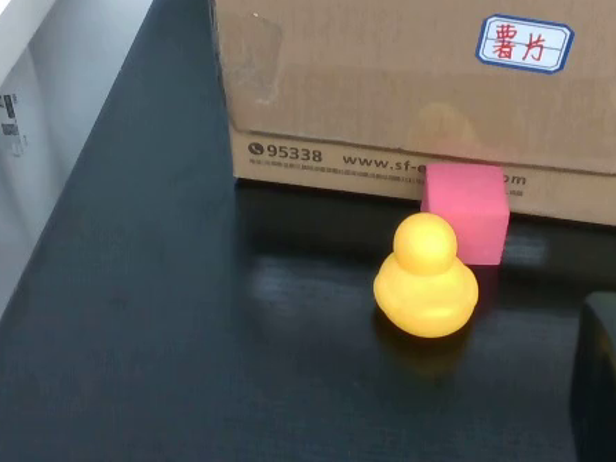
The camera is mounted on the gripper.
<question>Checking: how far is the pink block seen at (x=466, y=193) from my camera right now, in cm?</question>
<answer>39.8 centimetres or so.</answer>
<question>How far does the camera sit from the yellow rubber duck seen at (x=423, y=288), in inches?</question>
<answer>14.4 inches or so.</answer>
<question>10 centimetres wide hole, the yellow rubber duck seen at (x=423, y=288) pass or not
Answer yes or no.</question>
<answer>Yes</answer>
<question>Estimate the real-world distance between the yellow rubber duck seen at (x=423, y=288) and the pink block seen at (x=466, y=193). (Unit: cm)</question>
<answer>~5.6 centimetres</answer>
